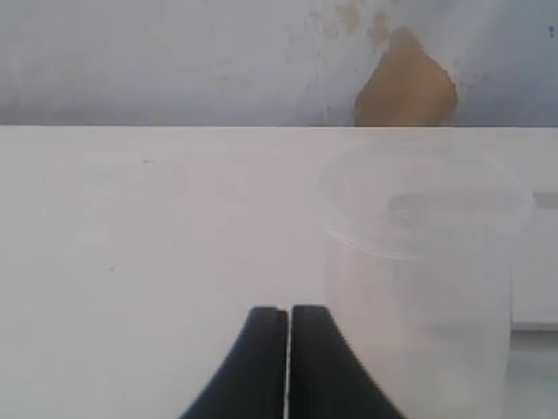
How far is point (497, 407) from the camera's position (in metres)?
0.350

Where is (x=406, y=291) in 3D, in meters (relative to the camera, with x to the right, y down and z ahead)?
(0.050, 0.032, 0.264)

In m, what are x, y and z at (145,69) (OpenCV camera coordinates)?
(-0.147, -0.154, 0.722)

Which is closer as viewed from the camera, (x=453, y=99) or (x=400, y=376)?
(x=400, y=376)

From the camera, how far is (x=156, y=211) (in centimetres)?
55.4

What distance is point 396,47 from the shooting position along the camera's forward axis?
68.9 cm

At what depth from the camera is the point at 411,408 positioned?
30.8 cm

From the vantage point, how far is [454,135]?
2.200 ft

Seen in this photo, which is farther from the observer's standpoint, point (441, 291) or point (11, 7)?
point (11, 7)

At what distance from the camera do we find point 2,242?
1.701 ft

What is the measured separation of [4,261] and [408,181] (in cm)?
32.6

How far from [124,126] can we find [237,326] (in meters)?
0.404

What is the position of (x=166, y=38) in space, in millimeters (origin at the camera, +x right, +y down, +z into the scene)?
(-120, -183, 703)

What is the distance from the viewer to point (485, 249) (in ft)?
0.841

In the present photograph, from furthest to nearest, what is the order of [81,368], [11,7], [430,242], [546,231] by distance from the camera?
[11,7], [546,231], [81,368], [430,242]

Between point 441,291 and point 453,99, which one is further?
point 453,99

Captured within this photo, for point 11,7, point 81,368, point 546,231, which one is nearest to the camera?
point 81,368

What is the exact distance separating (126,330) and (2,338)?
0.250 ft

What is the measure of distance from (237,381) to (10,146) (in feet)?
2.145

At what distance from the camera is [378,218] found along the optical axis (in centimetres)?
28.1

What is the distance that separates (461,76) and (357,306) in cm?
48.1

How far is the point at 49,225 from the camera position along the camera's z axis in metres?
0.539

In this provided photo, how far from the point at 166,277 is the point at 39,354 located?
9.8cm
